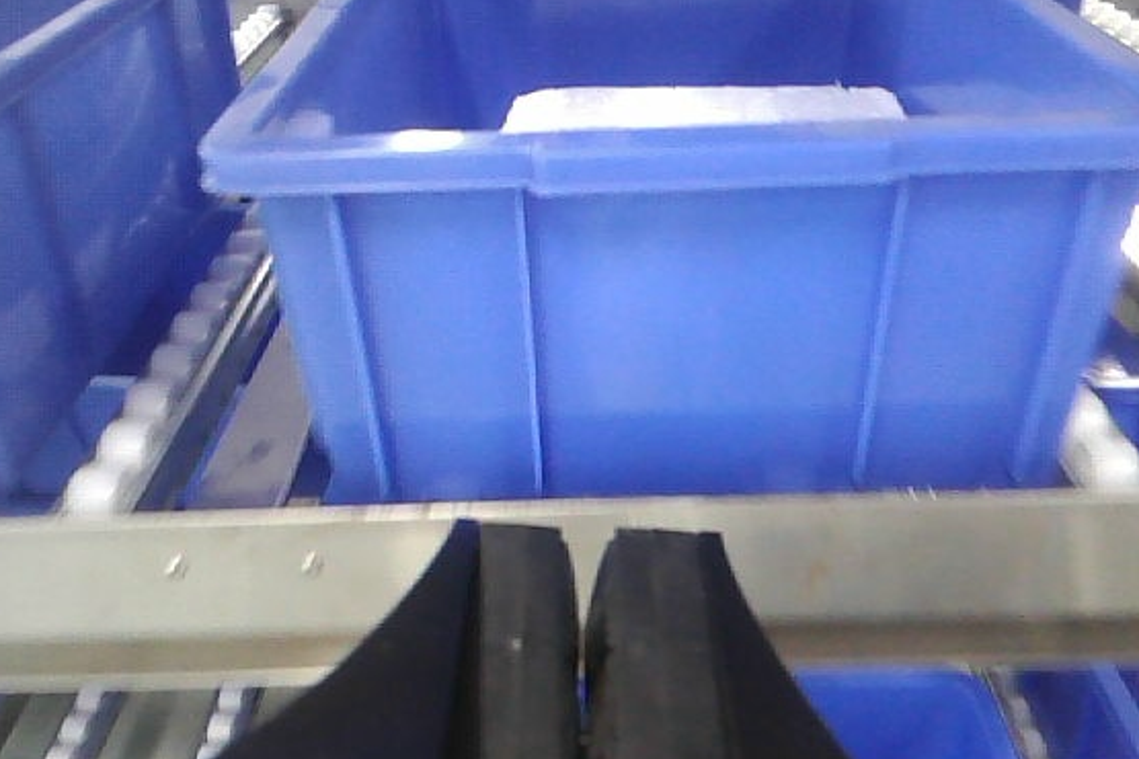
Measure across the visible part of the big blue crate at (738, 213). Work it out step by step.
Physical span ≈ 31.7 cm
Edges: (265, 213), (1127, 213)
Span in pixels = 1127 − 265 = 862 px
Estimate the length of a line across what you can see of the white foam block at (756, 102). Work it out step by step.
Physical span ≈ 24.3 cm
Edges: (509, 111), (894, 98)
Span in pixels = √((894 − 509)² + (111 − 98)²) = 385 px
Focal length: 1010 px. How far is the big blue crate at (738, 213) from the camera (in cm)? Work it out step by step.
Depth = focal length × physical span ÷ span in pixels = 1010 × 31.7 ÷ 862 = 37.1 cm
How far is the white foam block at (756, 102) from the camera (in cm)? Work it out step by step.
Depth = focal length × physical span ÷ span in pixels = 1010 × 24.3 ÷ 385 = 63.7 cm
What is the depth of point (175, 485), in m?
0.452
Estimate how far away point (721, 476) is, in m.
0.441
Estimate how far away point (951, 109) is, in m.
0.561
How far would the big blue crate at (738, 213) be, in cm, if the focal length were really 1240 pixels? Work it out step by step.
Depth = focal length × physical span ÷ span in pixels = 1240 × 31.7 ÷ 862 = 45.6 cm
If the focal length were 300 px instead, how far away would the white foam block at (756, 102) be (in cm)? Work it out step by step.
Depth = focal length × physical span ÷ span in pixels = 300 × 24.3 ÷ 385 = 18.9 cm
